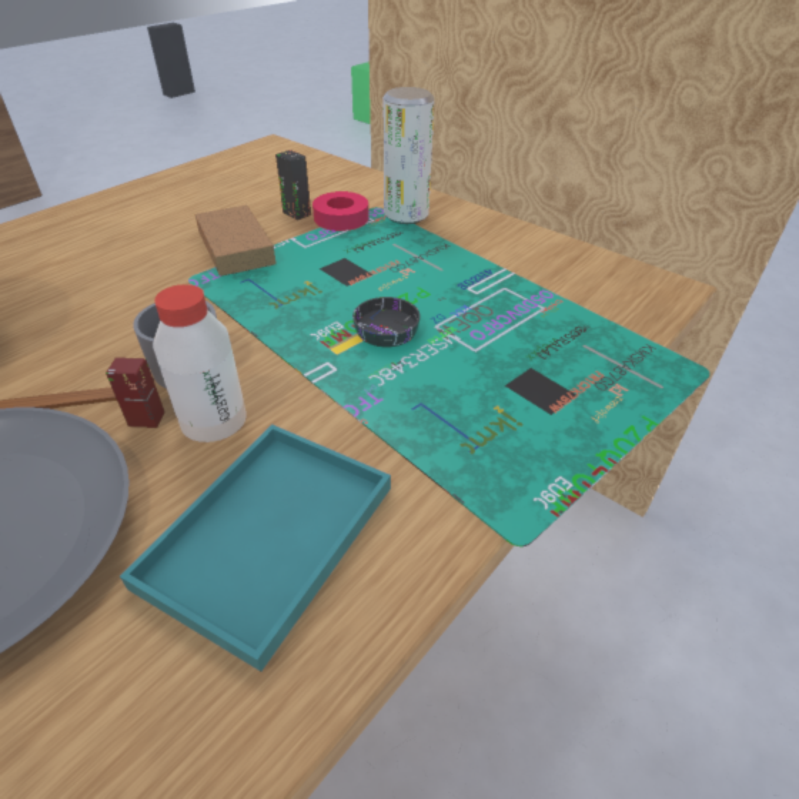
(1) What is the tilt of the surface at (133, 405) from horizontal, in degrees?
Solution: 90
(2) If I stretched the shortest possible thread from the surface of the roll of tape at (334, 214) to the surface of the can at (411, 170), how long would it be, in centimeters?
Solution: 1.8
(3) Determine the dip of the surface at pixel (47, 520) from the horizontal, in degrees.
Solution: 0
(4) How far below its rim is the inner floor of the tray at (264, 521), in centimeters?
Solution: 1.1
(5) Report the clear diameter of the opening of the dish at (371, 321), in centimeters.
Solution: 5.6
